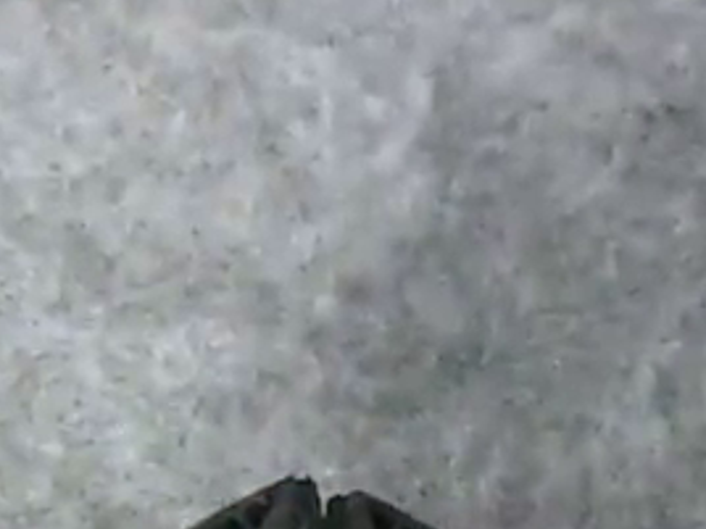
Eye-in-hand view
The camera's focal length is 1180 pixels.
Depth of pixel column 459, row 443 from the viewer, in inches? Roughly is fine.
5 inches

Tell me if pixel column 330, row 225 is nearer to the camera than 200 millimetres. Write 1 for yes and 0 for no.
1

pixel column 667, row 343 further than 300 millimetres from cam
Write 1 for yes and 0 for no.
0

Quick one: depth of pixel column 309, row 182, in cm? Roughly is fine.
14 centimetres

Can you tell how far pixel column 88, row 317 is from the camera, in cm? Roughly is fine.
14 centimetres

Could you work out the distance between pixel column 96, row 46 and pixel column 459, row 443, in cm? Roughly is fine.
6 centimetres

